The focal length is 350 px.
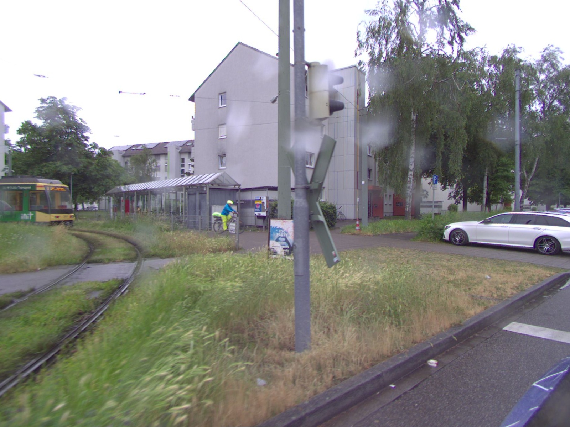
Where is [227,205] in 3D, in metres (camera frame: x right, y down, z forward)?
(-2.87, -0.39, 17.49)

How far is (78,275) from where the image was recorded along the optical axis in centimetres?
742

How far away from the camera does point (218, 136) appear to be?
3084cm

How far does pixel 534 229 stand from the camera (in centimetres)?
1344

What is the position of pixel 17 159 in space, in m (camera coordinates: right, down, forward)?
(-27.11, -5.25, 33.97)

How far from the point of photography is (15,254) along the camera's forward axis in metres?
8.31

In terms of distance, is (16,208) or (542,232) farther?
(16,208)

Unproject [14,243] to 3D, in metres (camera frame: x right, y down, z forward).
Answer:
(-8.07, 0.86, 10.00)

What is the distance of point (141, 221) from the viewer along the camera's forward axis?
17378 mm

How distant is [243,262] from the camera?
6923 millimetres

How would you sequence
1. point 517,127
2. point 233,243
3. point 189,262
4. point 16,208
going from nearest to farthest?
point 189,262 < point 233,243 < point 16,208 < point 517,127

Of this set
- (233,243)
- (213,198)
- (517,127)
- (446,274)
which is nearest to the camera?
(446,274)

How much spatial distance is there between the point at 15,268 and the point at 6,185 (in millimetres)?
18430

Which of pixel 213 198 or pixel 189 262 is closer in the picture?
pixel 189 262

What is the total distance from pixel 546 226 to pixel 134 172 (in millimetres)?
70002

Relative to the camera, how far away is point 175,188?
26672 millimetres

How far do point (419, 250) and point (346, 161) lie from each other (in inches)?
747

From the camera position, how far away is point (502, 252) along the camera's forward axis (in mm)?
12362

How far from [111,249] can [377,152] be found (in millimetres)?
16133

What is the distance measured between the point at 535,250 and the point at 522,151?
1780 cm

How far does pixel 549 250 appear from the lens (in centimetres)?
1314

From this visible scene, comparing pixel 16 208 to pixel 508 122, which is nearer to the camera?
pixel 16 208

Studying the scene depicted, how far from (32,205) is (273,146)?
1697 cm
